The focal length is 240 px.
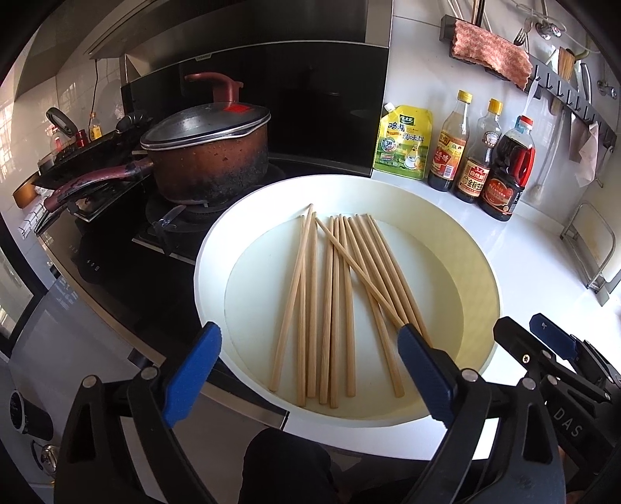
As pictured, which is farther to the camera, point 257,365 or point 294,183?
point 294,183

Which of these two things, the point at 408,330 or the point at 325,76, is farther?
the point at 325,76

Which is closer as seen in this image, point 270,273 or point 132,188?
point 270,273

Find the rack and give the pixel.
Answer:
(593, 252)

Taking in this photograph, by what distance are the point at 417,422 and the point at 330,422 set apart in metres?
0.123

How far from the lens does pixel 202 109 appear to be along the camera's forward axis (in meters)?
0.252

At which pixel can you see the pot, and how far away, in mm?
[210, 162], 245 mm

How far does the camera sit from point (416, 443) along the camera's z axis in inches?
5.85

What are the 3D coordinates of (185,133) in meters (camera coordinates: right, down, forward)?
(-0.144, -0.146, 0.219)

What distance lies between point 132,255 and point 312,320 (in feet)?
0.971

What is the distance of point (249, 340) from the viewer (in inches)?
7.72

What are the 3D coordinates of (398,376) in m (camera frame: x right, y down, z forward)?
(0.075, 0.098, 0.174)

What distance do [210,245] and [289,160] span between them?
395 mm

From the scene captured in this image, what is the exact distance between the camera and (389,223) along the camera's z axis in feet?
1.053

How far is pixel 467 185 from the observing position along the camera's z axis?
0.434m

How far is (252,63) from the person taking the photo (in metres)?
0.390

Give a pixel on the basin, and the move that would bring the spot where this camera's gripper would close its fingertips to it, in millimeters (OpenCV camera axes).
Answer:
(217, 248), offset (-90, -46, 89)

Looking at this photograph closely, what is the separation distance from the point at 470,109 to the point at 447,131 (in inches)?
4.20

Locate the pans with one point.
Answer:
(89,155)

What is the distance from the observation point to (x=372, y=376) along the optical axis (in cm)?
17.6

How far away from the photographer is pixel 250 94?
44.6 cm
